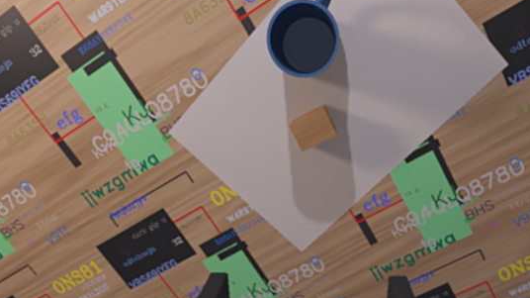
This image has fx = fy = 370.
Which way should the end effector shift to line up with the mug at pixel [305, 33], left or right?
I'm going with left.
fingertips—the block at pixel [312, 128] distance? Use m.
0.299m in a straight line.
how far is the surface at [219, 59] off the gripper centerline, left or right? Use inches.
Should be 4.7in to the left.
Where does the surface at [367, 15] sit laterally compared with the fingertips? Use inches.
2.2in to the right or so.
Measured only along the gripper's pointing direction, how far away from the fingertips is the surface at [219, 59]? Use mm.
Looks like 352mm.
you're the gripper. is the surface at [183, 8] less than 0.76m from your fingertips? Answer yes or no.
Yes.
